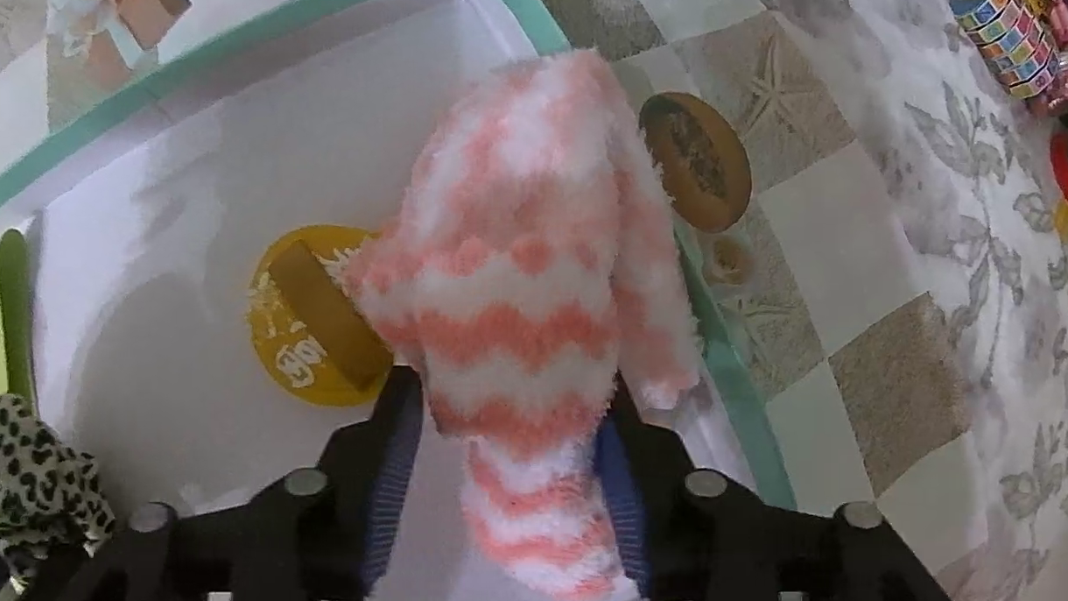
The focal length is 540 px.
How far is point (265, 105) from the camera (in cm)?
17.1
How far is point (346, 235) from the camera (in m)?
0.147
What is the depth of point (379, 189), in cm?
16.7
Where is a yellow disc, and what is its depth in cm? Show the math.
Location: (305, 324)
Endpoints: (306, 226), (327, 407)
Apparent size = √((327 - 306)² + (407 - 226)²) = 182 px
Actual size ≈ 5.1 cm
Depth = focal length × actual size / apparent size = 540 × 5.1 / 182 = 15.1 cm
